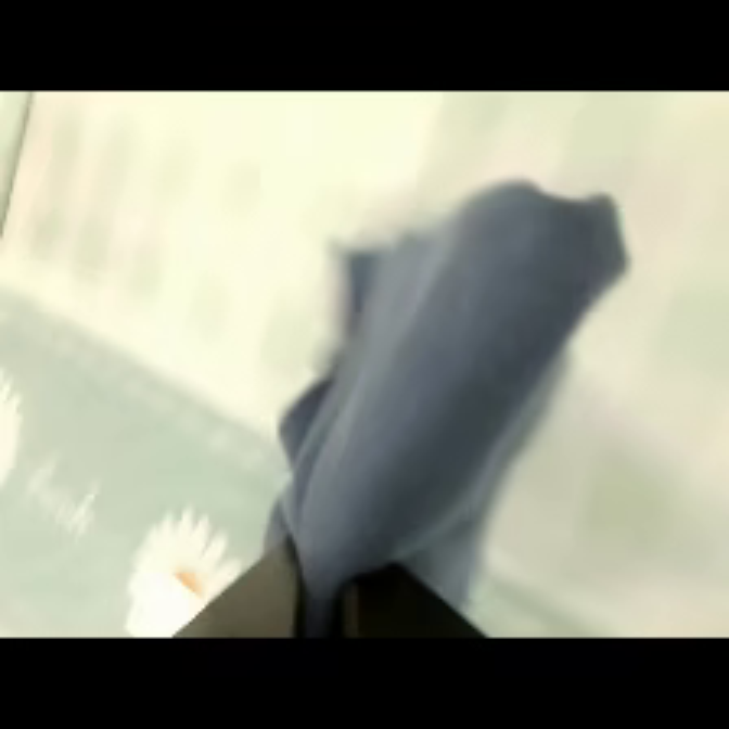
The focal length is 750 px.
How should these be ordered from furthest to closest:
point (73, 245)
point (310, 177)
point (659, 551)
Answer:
point (73, 245) > point (310, 177) > point (659, 551)

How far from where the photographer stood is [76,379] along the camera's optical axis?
0.65 m

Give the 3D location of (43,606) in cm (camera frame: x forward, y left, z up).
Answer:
(66.3, 24.2, -17.9)

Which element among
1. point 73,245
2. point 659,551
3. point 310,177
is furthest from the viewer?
point 73,245

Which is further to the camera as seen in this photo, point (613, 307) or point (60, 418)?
point (60, 418)

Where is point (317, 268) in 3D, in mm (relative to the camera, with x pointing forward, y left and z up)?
(464, 0, 85)

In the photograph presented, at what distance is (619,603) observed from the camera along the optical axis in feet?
1.12

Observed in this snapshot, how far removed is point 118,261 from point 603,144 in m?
0.40

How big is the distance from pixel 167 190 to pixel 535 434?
345 mm

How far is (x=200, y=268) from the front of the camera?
1.773 ft

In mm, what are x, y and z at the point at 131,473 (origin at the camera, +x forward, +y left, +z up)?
(593, 147, -55)

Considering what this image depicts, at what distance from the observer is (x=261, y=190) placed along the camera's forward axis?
0.50 meters

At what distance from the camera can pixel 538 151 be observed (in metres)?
0.36

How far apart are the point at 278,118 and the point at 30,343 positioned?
0.35 meters

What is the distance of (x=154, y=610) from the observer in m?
0.57

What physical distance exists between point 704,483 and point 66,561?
511 mm

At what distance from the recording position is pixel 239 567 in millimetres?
511

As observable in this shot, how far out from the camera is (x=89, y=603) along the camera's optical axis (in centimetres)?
62.1

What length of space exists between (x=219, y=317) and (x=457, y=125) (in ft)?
0.70

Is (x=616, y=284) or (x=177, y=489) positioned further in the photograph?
(x=177, y=489)

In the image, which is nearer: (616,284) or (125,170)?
(616,284)

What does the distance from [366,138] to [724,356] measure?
23.0 cm

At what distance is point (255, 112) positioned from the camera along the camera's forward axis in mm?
498
